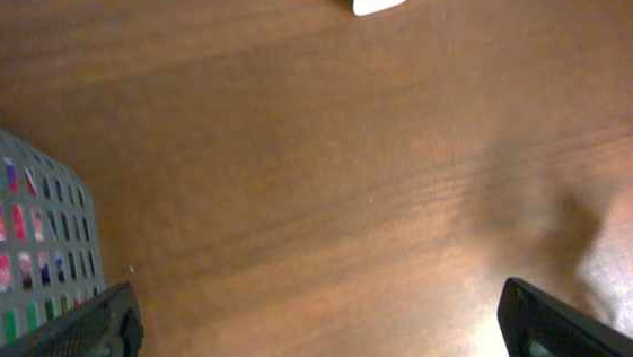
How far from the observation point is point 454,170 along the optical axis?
1.577 feet

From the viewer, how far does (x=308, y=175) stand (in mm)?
464

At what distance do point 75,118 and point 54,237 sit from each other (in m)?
0.197

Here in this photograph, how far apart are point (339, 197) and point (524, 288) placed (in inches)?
14.87

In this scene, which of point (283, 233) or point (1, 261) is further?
point (283, 233)

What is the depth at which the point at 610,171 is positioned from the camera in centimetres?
49.9

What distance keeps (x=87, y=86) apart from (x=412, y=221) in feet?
1.456

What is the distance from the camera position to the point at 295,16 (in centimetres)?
49.5

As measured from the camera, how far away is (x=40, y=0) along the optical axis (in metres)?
0.469

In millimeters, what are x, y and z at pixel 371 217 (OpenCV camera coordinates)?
(70, 49, 462)

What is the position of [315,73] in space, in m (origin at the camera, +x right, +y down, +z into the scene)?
(-0.001, -0.139, 0.485)

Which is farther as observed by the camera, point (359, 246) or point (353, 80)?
point (353, 80)

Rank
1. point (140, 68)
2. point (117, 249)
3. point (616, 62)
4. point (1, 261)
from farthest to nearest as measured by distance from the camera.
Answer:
point (616, 62) → point (140, 68) → point (117, 249) → point (1, 261)

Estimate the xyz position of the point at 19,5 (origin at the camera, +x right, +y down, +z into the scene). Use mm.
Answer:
(-381, -222, 466)

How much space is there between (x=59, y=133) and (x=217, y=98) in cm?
19.4

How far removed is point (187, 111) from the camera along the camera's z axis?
0.464 m

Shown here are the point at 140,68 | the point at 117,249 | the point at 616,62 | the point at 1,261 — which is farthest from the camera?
the point at 616,62

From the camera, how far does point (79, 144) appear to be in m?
0.447

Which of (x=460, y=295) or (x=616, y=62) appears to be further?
(x=616, y=62)

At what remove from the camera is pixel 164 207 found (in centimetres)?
44.4

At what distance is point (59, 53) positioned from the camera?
0.461m

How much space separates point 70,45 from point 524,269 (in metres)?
0.648

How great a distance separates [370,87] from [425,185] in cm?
14.9
